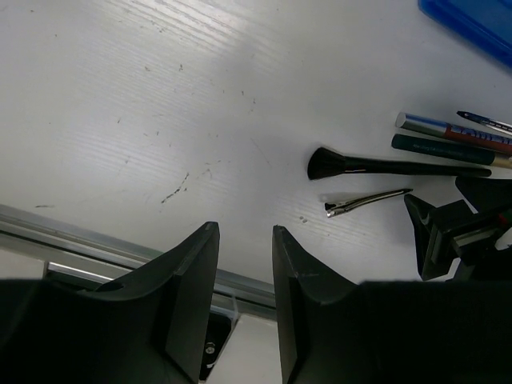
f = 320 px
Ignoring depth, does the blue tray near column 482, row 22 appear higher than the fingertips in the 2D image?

Yes

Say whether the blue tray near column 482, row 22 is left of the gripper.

No

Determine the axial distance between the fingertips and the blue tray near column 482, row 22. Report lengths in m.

0.159 m

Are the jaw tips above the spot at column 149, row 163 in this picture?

No

